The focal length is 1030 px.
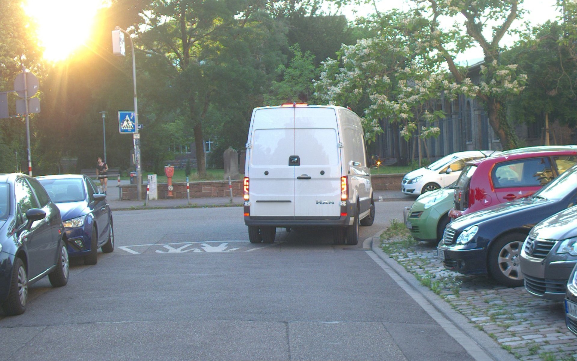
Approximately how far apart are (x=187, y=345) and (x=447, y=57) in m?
28.2

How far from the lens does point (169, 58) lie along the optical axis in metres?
55.4

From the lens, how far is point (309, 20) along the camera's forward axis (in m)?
78.5

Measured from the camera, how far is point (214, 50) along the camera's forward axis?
5549cm

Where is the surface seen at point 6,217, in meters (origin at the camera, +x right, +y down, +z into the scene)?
(-3.02, 0.43, 11.09)

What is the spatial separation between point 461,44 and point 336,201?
75.6 ft

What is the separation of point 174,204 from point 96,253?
21.2 m

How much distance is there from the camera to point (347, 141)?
714 inches

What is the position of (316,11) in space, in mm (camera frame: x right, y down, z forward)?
(2291, -12718, 79738)

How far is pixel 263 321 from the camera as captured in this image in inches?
398

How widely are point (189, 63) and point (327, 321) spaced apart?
53.7 meters

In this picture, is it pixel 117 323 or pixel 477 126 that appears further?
pixel 477 126

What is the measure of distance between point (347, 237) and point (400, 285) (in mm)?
5497

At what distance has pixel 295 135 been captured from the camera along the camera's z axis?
18.2 metres

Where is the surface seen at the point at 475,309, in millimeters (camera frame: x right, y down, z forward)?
(2025, 1416, 11052)

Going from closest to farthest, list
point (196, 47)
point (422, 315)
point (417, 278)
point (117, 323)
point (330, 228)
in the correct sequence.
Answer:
point (117, 323) < point (422, 315) < point (417, 278) < point (330, 228) < point (196, 47)

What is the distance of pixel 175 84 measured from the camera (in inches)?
2201

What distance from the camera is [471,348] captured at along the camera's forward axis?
8.99 metres

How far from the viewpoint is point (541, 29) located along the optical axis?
40.4 metres

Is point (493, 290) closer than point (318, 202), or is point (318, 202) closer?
point (493, 290)

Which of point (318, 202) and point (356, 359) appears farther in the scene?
point (318, 202)

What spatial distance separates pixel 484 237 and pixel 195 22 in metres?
43.6

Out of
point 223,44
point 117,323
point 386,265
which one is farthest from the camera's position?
point 223,44
